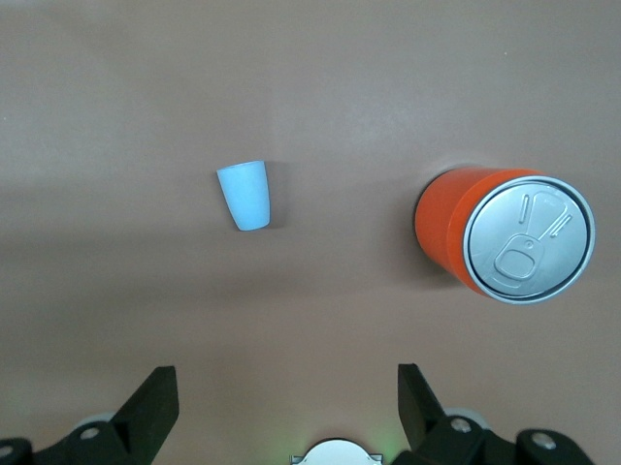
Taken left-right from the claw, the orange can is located 26.3 cm to the right.
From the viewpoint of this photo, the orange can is 46.9 cm away.
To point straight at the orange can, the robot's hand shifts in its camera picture up.
